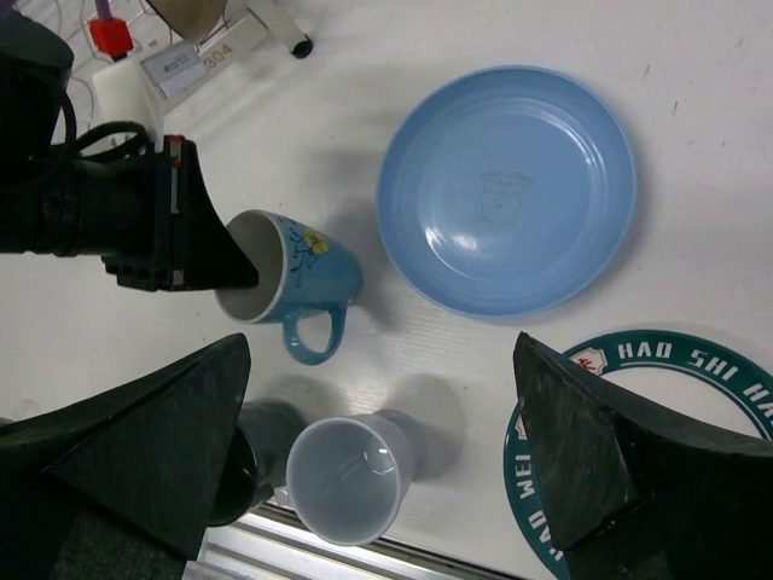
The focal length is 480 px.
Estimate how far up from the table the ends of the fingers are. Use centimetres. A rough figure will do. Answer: 25
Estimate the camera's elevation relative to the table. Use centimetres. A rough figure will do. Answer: 39
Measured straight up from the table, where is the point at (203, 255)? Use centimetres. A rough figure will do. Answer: 13
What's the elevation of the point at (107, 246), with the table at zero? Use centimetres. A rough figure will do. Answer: 19
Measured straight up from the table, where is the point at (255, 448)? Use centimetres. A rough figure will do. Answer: 9
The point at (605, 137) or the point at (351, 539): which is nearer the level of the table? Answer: point at (605, 137)
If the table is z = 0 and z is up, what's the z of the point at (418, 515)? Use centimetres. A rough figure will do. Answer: 0
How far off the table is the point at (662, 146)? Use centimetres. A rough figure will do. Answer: 0
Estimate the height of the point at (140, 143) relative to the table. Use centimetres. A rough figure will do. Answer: 18
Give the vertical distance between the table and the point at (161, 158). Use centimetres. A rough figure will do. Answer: 18
